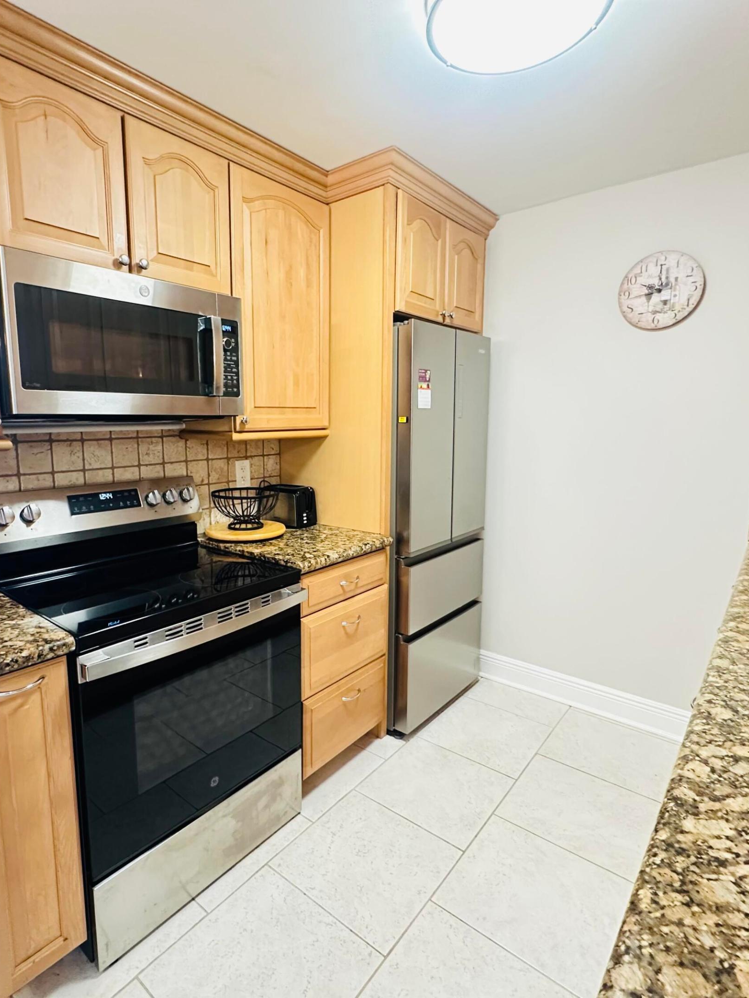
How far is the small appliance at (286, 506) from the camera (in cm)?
251.0
